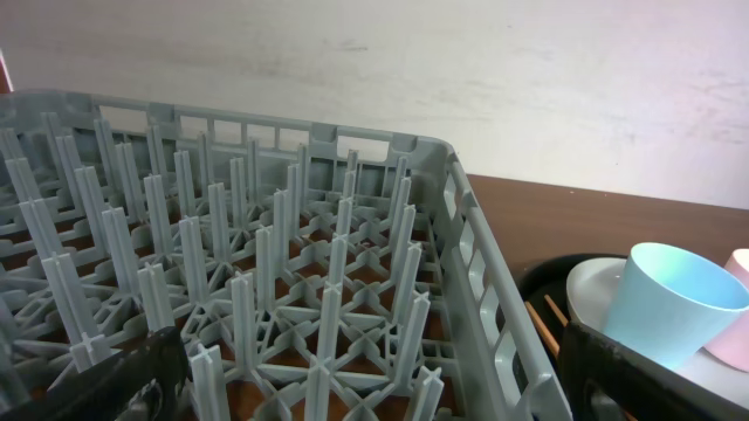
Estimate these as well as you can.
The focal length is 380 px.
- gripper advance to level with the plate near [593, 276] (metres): 0.26
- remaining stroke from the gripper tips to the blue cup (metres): 0.14
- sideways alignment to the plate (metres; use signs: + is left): -0.23
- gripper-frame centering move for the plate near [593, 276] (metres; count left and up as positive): -0.23, -0.17
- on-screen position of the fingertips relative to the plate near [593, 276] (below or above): below
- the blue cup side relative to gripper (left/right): right
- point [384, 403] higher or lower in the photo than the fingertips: lower
